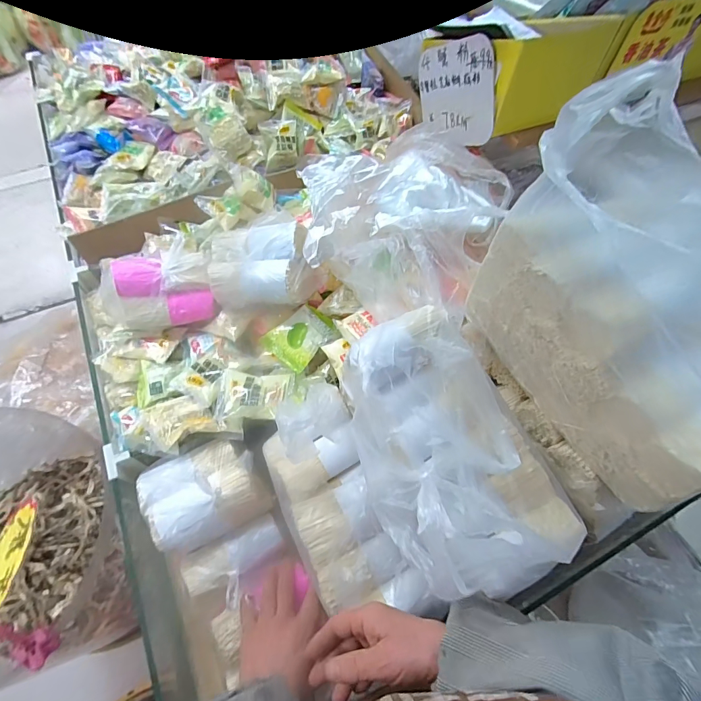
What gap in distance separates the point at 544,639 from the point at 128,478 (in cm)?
54.4

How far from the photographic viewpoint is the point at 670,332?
0.965ft

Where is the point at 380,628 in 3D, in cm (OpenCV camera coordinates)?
(2.8, 25.8, 35.2)

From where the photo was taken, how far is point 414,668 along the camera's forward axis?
320 millimetres

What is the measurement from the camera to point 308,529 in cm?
44.7

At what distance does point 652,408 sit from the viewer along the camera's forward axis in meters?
0.332

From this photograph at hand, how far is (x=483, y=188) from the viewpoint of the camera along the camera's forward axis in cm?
63.9

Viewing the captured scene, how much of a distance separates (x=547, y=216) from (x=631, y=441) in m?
0.232

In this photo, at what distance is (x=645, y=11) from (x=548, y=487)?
0.776 metres

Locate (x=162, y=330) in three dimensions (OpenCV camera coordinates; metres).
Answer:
(-0.301, -0.032, 0.607)

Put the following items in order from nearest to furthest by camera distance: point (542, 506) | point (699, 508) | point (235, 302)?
point (542, 506) < point (235, 302) < point (699, 508)

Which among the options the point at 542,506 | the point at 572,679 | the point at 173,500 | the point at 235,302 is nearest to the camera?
the point at 572,679

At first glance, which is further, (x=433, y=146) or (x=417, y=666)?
(x=433, y=146)

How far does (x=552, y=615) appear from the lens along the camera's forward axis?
889 mm

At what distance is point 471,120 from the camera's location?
695 millimetres

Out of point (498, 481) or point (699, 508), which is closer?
point (498, 481)

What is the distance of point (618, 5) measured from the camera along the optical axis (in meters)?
0.650

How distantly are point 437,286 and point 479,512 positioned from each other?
0.295m

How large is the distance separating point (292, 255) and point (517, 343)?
32.3 cm

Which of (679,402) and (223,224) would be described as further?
(223,224)

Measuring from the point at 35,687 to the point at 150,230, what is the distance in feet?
3.953

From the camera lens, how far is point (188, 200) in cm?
73.7

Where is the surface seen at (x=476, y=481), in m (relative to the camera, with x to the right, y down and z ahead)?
(0.132, 0.138, 0.399)
